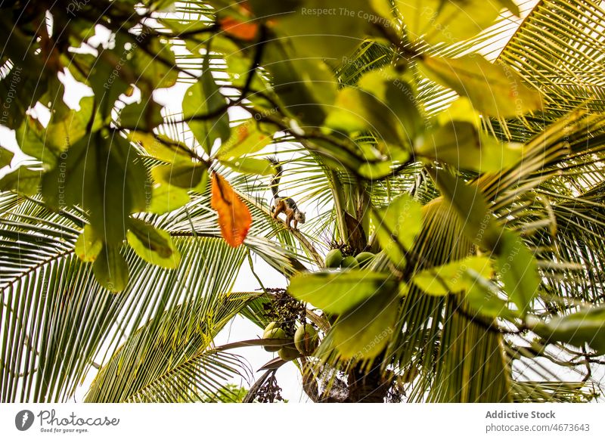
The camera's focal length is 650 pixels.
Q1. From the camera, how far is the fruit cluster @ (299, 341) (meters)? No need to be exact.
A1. about 3.3 metres

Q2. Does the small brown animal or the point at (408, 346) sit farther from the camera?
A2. the small brown animal

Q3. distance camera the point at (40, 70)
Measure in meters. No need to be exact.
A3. about 2.3 metres

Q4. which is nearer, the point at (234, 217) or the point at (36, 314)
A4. the point at (234, 217)

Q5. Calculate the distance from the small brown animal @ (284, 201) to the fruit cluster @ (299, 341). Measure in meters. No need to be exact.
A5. about 0.7 metres

